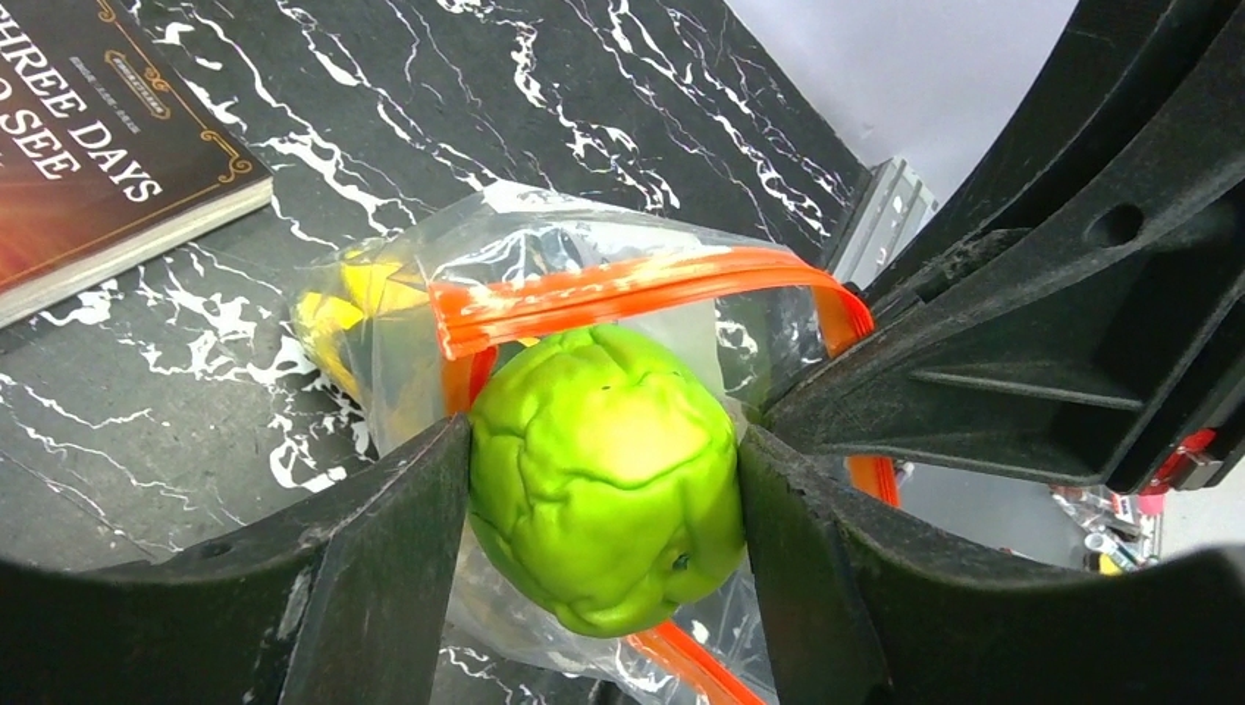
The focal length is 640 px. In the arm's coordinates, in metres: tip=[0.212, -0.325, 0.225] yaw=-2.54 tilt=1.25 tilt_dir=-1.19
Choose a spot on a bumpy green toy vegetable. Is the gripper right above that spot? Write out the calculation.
Bumpy green toy vegetable: at (607, 517)
Where the gripper would land: (602, 438)
Offset right in the image ≈ -0.010 m
Offset up in the image ≈ -0.020 m
Image right, in the arm's axes = (cos(yaw), sin(yaw)) = (cos(-2.54), sin(-2.54)) = (-0.824, -0.566)
Image up, in the arm's axes = (-sin(yaw), cos(yaw)) = (0.566, -0.824)
Move = offset right · image right + offset up · image up = -0.010 · (-0.824, -0.566) + (-0.020) · (0.566, -0.824) = (-0.003, 0.022) m
New position = tip + move = (0.212, -0.325) + (-0.003, 0.022) = (0.209, -0.303) m
Length of the move = √((-0.003)² + 0.022²) = 0.022 m
Lined up (within 0.02 m)? 0.022 ≥ 0.02, so no
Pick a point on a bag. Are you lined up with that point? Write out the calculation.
Bag: at (646, 278)
Where the gripper would land: (602, 438)
Offset right in the image ≈ -0.011 m (measured in the arm's xy plane; from this camera angle, the point appears right of the landing spot)
Offset up in the image ≈ 0.025 m
Image right, in the arm's axes = (cos(yaw), sin(yaw)) = (cos(-2.54), sin(-2.54)) = (-0.824, -0.566)
Image up, in the arm's axes = (-sin(yaw), cos(yaw)) = (0.566, -0.824)
Move = offset right · image right + offset up · image up = -0.011 · (-0.824, -0.566) + 0.025 · (0.566, -0.824) = (0.023, -0.014) m
New position = tip + move = (0.212, -0.325) + (0.023, -0.014) = (0.235, -0.339) m
Length of the move = √(0.023² + (-0.014)²) = 0.027 m
Lined up (within 0.02 m)? 0.027 ≥ 0.02, so no
